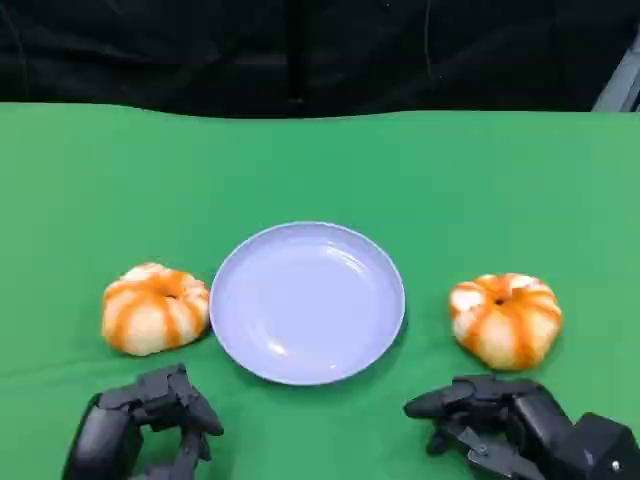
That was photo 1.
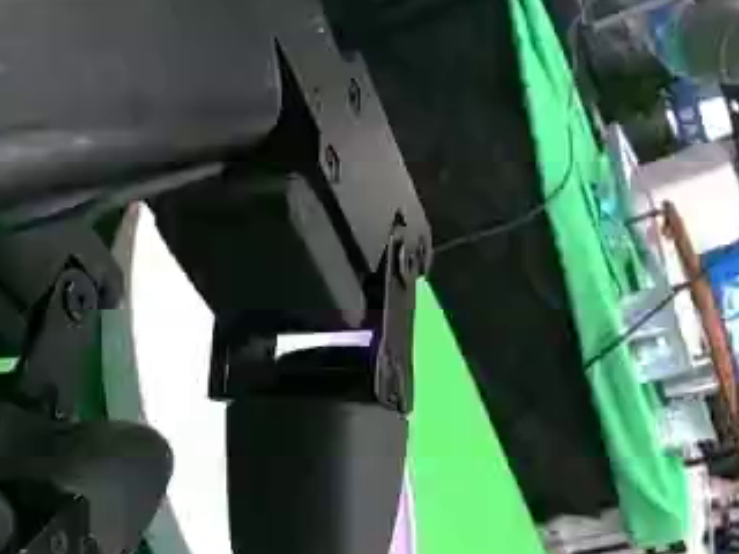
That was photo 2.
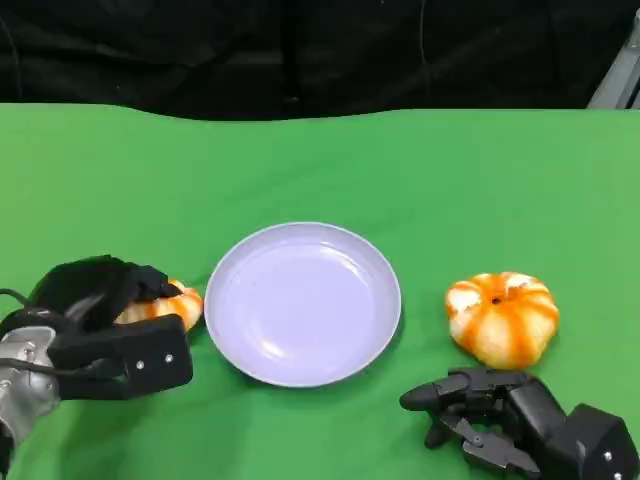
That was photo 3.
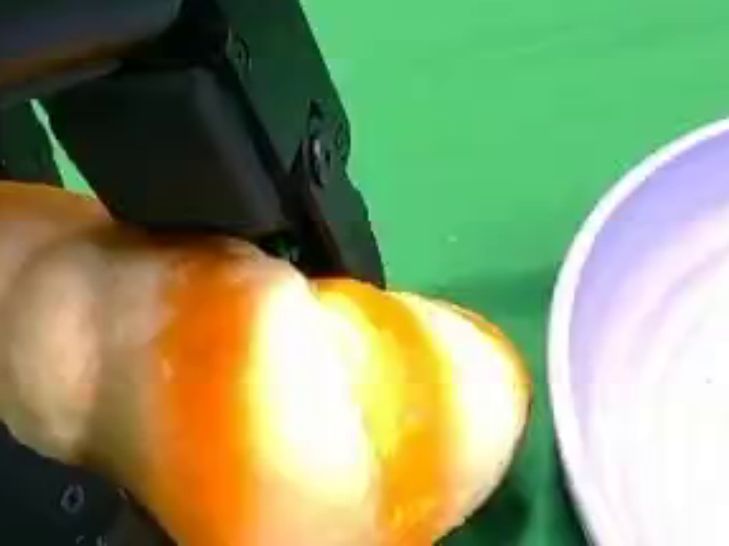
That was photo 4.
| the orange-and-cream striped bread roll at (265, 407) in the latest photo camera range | 11.0 centimeters. |
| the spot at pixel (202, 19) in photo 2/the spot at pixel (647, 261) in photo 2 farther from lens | The spot at pixel (647, 261) in photo 2. |
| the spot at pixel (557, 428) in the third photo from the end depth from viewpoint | 102.5 centimeters. |
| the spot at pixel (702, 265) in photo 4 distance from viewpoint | 19.7 centimeters. |
